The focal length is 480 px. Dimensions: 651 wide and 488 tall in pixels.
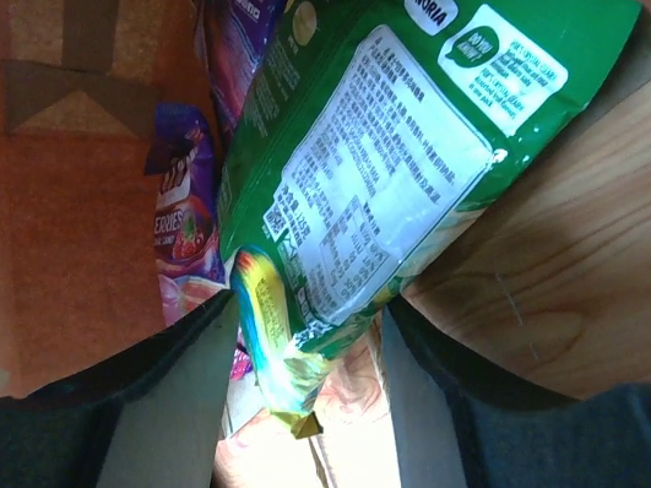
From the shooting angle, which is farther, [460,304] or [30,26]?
[30,26]

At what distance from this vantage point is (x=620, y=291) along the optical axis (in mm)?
98

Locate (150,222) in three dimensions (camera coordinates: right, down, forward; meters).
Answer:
(-0.141, -0.017, 0.385)

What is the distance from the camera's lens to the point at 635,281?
0.313ft

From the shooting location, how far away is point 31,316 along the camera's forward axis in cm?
30.8

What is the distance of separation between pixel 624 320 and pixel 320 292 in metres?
0.07

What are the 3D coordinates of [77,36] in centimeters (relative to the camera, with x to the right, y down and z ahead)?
(-17.2, -14.5, 32.9)

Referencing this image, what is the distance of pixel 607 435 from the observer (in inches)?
1.39

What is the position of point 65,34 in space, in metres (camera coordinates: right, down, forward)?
(-0.179, -0.144, 0.325)

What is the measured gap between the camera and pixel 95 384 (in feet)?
0.25

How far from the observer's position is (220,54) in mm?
230

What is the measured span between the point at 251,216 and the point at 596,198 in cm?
10.8

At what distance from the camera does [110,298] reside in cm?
33.6

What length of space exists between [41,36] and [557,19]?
345 mm

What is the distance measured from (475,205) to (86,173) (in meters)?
0.37

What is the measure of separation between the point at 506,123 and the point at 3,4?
0.33m

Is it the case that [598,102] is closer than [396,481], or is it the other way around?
[598,102]

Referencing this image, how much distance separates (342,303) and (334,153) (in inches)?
1.68

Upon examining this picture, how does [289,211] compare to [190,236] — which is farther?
[190,236]

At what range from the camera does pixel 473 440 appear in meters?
0.06

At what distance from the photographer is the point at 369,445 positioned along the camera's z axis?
18.0 centimetres

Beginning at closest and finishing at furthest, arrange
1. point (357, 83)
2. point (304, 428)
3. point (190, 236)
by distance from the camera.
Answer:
point (357, 83)
point (304, 428)
point (190, 236)

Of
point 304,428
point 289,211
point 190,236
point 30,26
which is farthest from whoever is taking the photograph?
point 30,26
